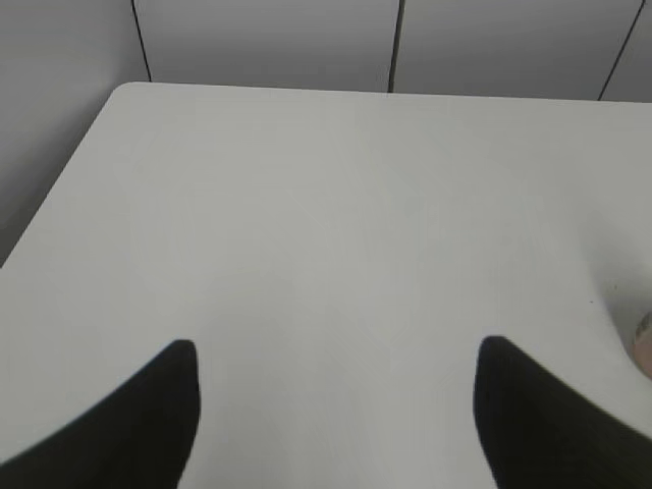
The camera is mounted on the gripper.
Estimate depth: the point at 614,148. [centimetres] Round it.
About 62 cm.
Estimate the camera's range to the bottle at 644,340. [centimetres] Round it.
About 40 cm.
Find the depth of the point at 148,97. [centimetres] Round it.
About 67 cm.
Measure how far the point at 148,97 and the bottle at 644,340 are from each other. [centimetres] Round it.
About 61 cm.
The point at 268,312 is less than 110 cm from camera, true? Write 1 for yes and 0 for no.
1
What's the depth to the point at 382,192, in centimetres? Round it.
About 55 cm.
